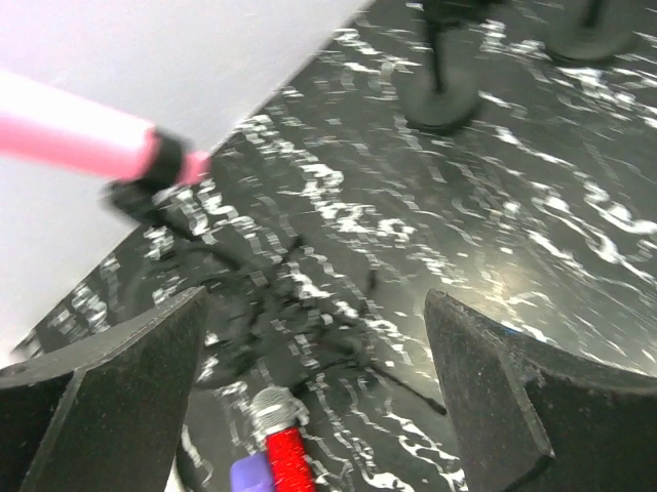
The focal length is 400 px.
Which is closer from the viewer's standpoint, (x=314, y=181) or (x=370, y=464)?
(x=370, y=464)

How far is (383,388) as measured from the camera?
0.460 meters

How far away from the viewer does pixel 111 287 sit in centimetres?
64.6

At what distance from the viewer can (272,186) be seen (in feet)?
1.998

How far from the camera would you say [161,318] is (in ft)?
0.354

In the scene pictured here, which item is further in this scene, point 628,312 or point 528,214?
point 528,214

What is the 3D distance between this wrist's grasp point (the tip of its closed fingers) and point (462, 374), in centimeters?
5.9

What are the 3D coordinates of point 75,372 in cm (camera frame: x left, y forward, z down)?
(4.4, 7.1, 2.2)

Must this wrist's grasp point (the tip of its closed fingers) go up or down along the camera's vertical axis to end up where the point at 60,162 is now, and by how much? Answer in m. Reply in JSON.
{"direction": "up", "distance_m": 0.060}

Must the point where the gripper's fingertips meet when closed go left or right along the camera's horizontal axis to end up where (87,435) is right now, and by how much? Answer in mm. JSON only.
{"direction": "left", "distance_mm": 41}

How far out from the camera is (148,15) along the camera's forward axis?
49.2 cm

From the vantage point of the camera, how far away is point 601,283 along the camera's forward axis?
424 mm

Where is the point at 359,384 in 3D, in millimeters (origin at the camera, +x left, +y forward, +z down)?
(-46, 470, 159)

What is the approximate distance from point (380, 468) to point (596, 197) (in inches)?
15.36

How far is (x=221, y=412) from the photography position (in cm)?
51.3

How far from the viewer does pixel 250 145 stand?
25.60 inches

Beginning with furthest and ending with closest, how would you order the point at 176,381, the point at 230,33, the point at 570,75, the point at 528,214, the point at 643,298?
the point at 230,33
the point at 570,75
the point at 528,214
the point at 643,298
the point at 176,381

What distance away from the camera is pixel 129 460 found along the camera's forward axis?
8.9 centimetres

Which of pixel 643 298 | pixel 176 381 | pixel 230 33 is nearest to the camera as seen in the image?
pixel 176 381

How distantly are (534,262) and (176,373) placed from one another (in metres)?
0.440

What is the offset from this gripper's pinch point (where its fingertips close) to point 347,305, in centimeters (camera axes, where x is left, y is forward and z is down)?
(-3.5, 35.8, 5.3)

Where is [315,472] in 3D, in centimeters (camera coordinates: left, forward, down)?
(0.6, 45.3, 25.3)

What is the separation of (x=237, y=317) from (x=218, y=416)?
0.422 ft

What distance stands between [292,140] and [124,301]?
0.363m

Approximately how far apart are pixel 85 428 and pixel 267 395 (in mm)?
413

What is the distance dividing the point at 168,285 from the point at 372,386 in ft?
1.119
